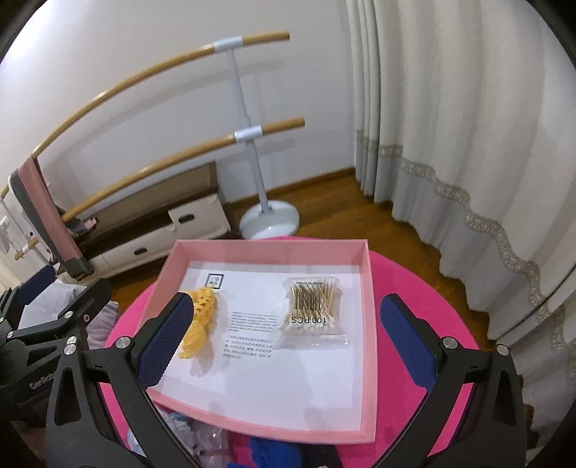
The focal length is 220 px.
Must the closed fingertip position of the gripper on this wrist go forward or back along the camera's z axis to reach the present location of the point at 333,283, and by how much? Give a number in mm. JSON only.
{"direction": "forward", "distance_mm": 138}

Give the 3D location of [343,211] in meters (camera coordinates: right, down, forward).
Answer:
(0.418, -0.157, 1.504)

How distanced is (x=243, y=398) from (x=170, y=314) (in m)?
0.192

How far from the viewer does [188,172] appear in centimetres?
129.4

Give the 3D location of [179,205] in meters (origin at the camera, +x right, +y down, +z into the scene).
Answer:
(-0.570, -0.160, 1.113)

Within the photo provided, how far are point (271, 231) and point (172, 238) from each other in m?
0.625

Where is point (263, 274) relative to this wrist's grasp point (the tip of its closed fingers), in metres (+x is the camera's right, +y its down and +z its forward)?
(-0.031, 0.023, 0.195)

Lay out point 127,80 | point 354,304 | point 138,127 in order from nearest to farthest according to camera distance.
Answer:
1. point 354,304
2. point 127,80
3. point 138,127

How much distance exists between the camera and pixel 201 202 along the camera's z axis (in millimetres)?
1152

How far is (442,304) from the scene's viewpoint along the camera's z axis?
23.8cm

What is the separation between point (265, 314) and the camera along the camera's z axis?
0.278 metres

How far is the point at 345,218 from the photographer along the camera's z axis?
1458 millimetres

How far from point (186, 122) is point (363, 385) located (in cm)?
144.7

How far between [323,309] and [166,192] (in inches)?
49.13

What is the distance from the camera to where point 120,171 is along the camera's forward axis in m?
1.165

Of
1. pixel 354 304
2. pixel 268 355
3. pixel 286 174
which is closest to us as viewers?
pixel 268 355

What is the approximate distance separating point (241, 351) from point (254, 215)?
4.153ft

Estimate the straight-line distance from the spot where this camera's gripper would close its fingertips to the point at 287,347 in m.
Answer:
0.150

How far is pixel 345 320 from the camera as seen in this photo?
255 millimetres

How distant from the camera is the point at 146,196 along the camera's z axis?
1.201 metres

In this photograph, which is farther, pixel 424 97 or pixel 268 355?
pixel 424 97

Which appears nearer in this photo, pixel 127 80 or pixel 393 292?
pixel 393 292

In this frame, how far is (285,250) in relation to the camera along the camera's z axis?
12.25 inches

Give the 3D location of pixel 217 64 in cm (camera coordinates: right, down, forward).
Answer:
(-37.9, -96.8, 95.6)

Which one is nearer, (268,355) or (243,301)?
(268,355)

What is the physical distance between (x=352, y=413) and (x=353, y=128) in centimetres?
175.1

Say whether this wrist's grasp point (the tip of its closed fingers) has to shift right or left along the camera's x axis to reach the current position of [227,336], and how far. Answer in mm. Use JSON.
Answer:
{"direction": "left", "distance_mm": 74}
